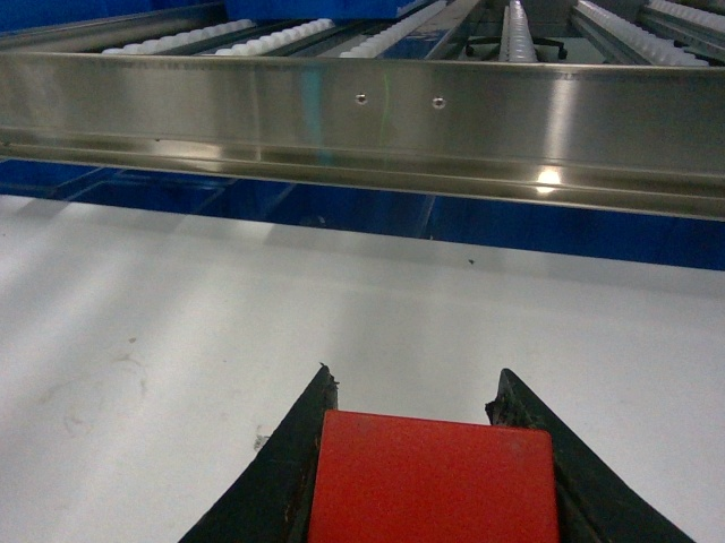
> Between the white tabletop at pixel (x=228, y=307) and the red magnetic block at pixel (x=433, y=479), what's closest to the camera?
red magnetic block
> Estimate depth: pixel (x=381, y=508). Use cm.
6.3
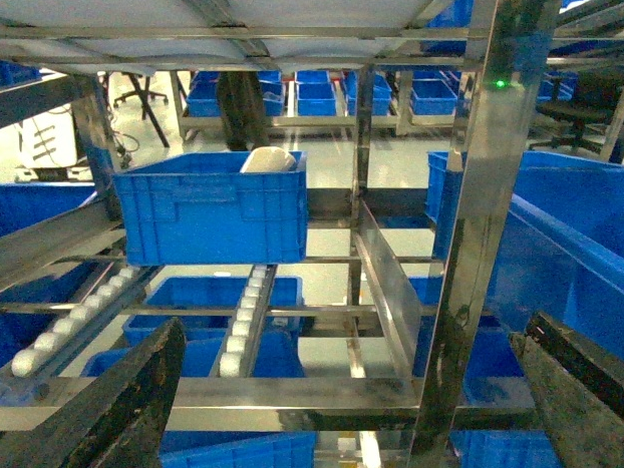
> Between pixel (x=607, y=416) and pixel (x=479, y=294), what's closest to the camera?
pixel (x=607, y=416)
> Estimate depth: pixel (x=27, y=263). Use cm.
76.3
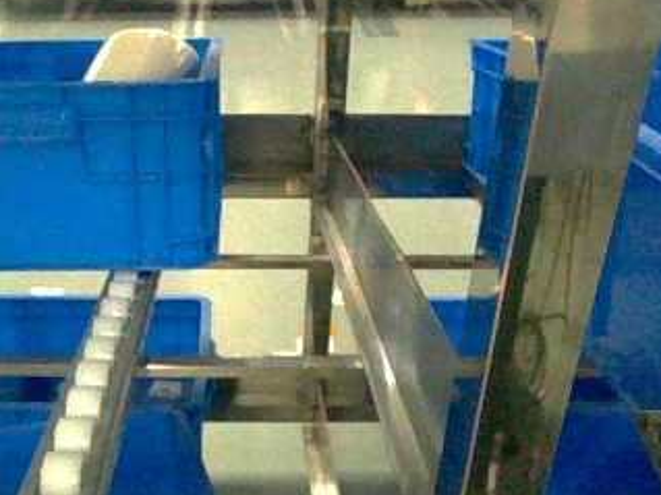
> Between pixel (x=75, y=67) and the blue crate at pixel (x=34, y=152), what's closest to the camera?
blue crate at pixel (x=34, y=152)
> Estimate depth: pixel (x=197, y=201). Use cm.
68.8
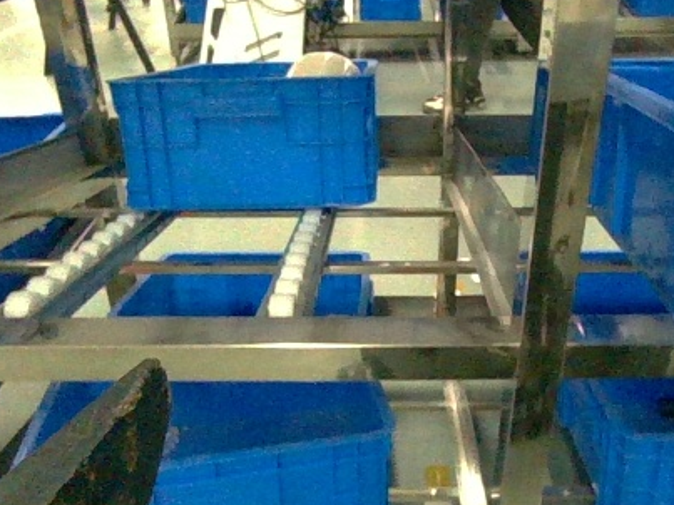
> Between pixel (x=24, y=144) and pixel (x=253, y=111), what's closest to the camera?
pixel (x=253, y=111)
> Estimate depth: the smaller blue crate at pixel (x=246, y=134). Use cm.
81.2
